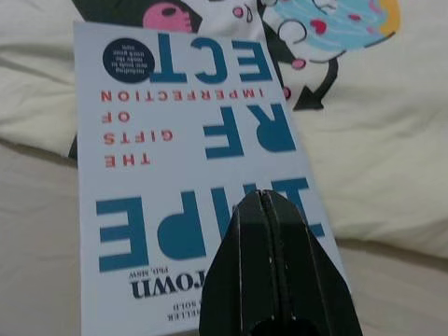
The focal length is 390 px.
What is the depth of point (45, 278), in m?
0.238
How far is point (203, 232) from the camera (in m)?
0.215
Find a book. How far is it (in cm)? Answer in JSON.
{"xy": [187, 129], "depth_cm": 24.8}
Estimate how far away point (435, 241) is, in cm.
23.2
